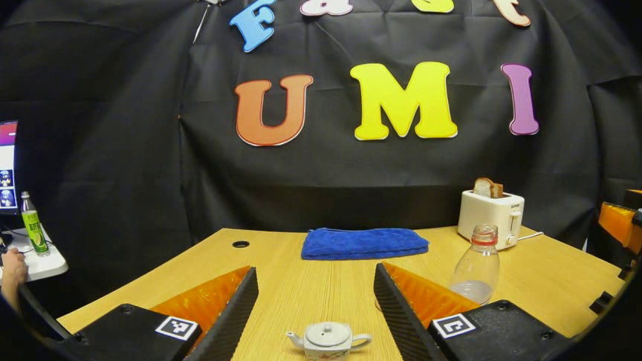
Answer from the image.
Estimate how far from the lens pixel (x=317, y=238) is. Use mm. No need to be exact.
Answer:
Approximately 618 millimeters.
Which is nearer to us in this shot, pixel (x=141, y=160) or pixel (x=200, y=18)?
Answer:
Pixel (x=141, y=160) is closer to the camera.
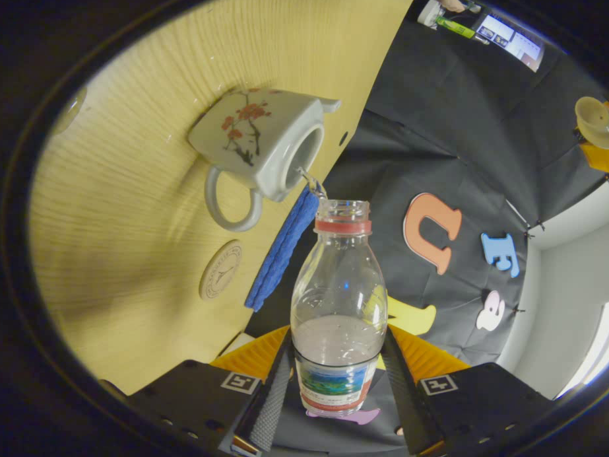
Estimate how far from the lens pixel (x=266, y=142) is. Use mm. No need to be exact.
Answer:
Approximately 71 millimeters.
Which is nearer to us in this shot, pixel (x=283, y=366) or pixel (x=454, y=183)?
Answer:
Pixel (x=283, y=366) is closer to the camera.
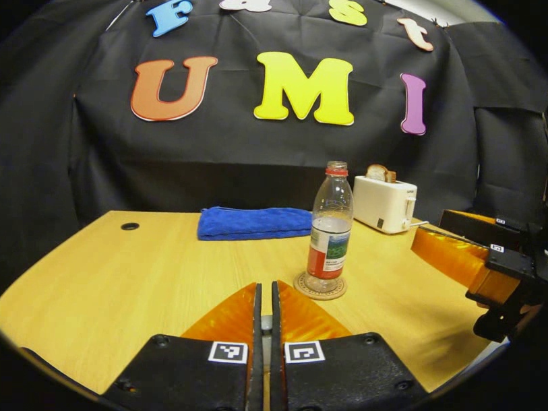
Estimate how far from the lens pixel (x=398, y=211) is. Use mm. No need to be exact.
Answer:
Approximately 505 millimeters.
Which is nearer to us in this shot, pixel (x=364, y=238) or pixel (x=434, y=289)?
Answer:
Pixel (x=434, y=289) is closer to the camera.
